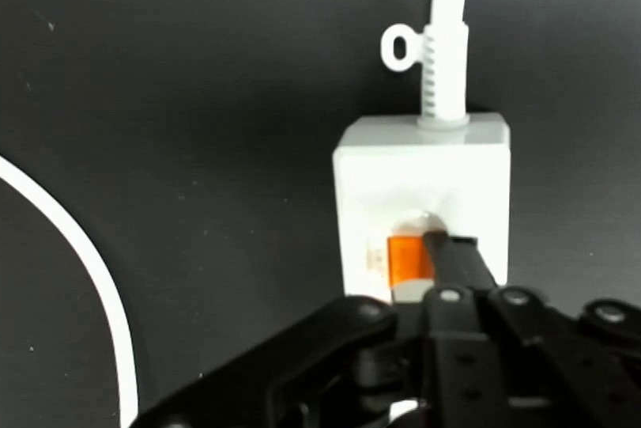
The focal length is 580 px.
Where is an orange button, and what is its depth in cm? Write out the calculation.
Position in the image: (411, 267)
Endpoints: (409, 236), (411, 279)
Size in pixels = √((411 − 409)² + (279 − 236)²) = 43 px
True size ≈ 1.3 cm
Depth = focal length × true size ÷ size in pixels = 580 × 1.3 ÷ 43 = 17.5 cm
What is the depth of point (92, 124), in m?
0.224
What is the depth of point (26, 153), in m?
0.235
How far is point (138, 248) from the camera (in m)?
0.242
